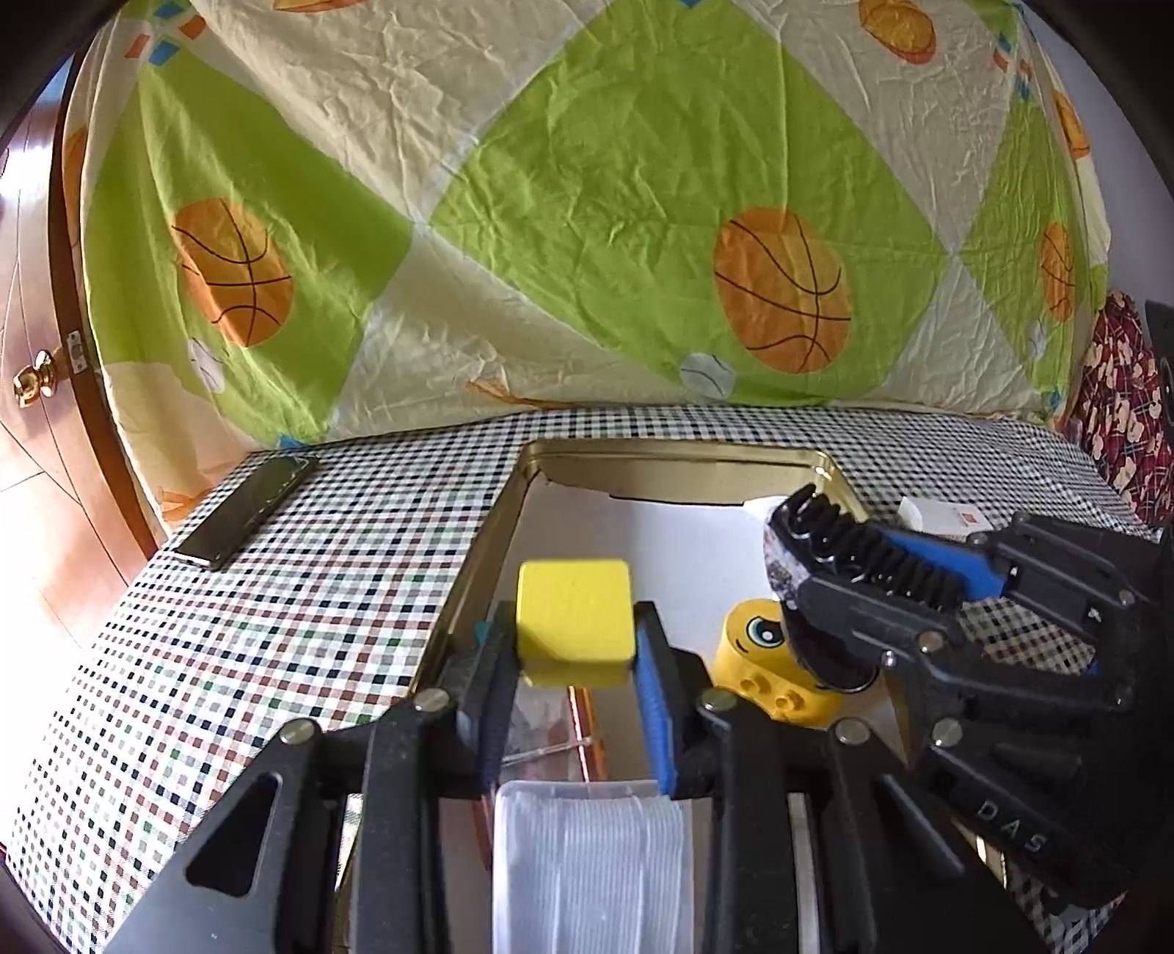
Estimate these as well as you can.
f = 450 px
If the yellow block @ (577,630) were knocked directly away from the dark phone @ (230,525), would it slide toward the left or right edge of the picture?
right
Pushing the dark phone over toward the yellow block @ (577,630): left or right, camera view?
right
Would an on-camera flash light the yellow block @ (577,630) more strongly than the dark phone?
yes
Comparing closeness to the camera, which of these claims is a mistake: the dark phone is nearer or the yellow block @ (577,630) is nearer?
the dark phone is nearer
